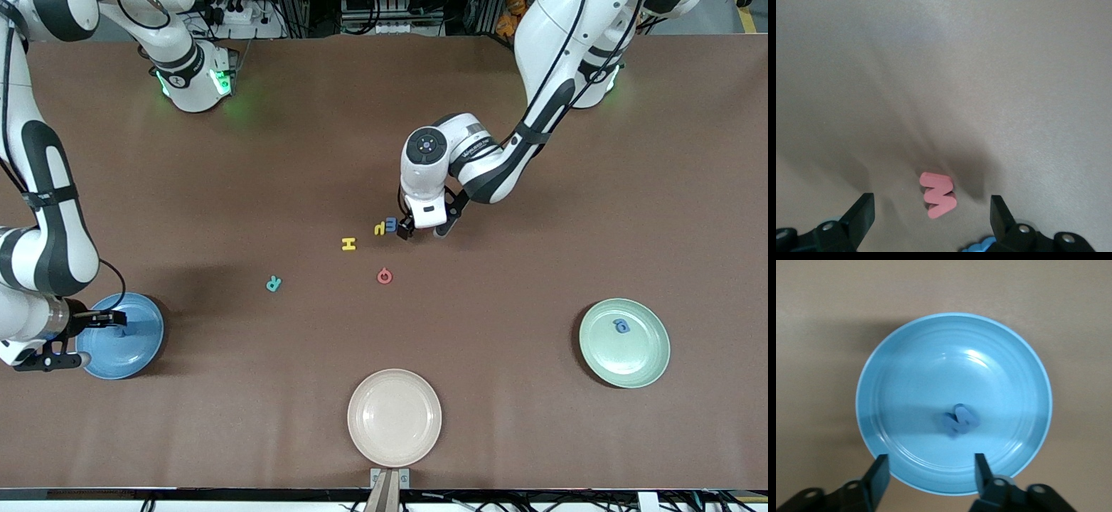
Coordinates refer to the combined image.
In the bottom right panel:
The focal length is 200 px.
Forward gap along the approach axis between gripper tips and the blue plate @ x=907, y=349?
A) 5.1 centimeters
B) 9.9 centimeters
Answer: A)
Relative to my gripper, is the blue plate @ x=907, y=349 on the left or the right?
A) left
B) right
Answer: A)
